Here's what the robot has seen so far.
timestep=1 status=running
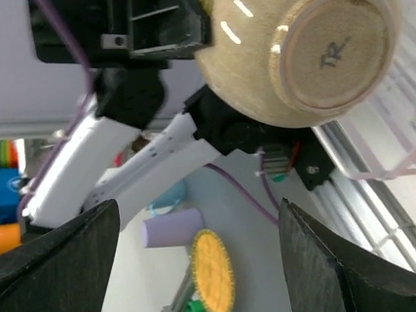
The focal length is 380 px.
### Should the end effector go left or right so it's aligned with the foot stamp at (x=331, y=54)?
To grasp the foot stamp at (x=331, y=54), the jaws have to slide right.

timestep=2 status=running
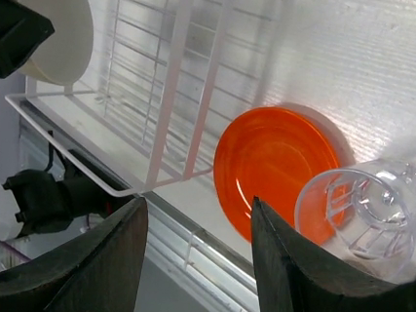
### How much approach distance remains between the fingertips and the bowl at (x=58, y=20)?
Counting only the direction the gripper points, the bowl at (x=58, y=20) is ahead of the jaw tips by 25.8 centimetres.

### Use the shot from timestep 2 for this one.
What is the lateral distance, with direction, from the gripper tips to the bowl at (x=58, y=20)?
The lateral shift required before the jaws line up with the bowl at (x=58, y=20) is 14.6 centimetres to the left.

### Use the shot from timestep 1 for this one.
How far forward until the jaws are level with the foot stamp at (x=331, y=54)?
Ignoring sideways offset, the foot stamp at (x=331, y=54) is ahead of the fingertips along the tool axis by 7.1 centimetres.

